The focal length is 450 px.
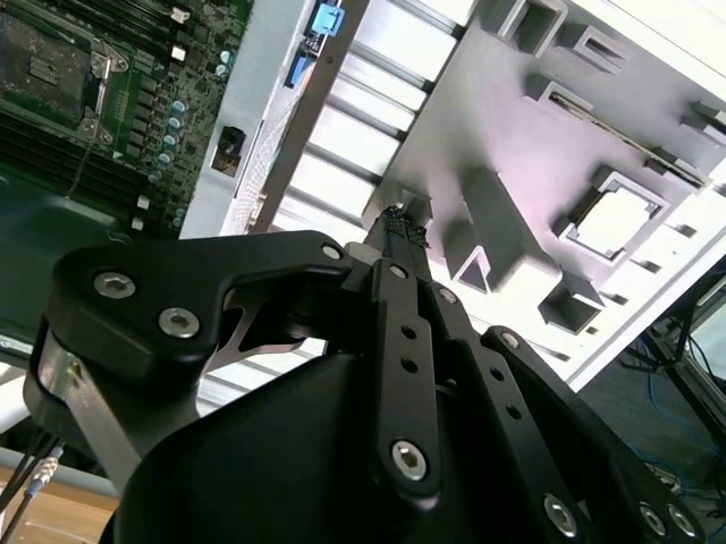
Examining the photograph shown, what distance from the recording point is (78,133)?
0.325 metres

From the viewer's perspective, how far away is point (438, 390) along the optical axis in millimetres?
93

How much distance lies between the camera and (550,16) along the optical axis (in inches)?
10.22

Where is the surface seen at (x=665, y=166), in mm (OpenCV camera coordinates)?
(219, -75, 320)

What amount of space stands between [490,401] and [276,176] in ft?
0.948

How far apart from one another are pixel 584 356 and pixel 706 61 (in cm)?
27.2

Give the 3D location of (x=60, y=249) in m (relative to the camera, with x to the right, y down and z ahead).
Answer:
(-0.209, -0.014, 0.311)

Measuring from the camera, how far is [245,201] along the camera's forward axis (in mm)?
237

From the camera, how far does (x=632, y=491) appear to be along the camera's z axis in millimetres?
80

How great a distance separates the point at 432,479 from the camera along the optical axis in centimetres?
6.2

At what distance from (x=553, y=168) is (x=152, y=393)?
34.0cm

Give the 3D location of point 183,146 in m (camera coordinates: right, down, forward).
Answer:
(-0.131, -0.091, 0.329)

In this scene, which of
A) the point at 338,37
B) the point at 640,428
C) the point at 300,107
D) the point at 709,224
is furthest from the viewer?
the point at 640,428

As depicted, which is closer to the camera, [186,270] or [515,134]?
[186,270]

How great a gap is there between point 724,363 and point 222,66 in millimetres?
1647

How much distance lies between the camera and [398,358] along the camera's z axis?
0.084 m

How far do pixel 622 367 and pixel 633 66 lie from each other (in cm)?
152.5

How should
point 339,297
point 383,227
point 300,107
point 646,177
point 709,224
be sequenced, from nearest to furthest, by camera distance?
point 339,297 < point 383,227 < point 300,107 < point 646,177 < point 709,224

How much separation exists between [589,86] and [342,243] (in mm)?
220

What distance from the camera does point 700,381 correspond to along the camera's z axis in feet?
3.625

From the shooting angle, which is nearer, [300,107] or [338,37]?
[338,37]

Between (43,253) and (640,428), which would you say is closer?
(43,253)

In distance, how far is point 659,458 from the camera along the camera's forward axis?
71.09 inches
